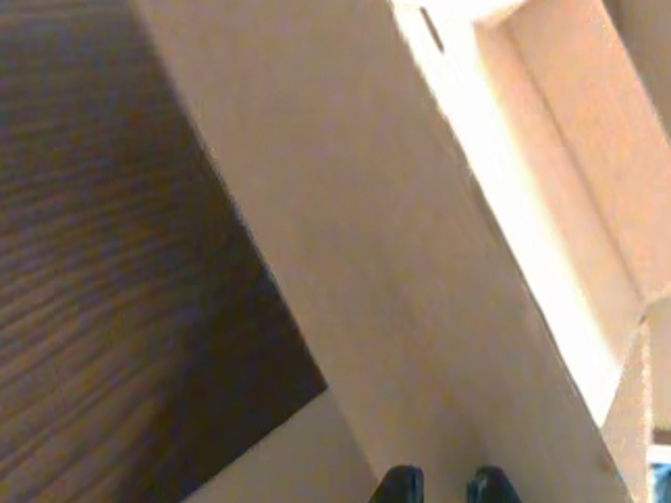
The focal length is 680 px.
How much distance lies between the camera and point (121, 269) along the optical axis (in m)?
0.173

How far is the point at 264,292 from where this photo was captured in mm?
217

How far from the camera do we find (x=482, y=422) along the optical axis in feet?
0.303

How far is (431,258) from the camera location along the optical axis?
0.090 m

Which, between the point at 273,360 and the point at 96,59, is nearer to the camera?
the point at 96,59

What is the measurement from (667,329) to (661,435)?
17.8cm

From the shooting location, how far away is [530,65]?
0.846ft

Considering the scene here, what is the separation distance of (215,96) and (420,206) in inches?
1.30

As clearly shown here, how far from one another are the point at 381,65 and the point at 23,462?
0.385 feet

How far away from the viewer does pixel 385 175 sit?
90 mm

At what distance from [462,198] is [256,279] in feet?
0.443

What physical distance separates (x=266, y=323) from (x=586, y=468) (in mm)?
142

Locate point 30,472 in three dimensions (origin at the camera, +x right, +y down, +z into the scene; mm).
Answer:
(-63, 47, 154)

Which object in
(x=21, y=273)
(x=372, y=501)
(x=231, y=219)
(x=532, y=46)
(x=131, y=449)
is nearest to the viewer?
(x=372, y=501)

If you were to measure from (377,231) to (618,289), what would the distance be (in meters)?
0.195

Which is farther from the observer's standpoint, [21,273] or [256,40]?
[21,273]

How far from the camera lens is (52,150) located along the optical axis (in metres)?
0.158

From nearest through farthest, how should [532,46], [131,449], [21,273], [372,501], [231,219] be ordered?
[372,501] → [21,273] → [131,449] → [231,219] → [532,46]

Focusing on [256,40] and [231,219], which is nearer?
[256,40]

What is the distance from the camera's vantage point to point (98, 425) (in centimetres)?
16.7

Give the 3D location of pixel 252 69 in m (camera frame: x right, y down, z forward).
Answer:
(-0.011, -0.024, 0.094)

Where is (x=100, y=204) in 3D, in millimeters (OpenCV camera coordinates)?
(-53, -11, 168)

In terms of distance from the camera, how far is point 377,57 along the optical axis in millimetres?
86
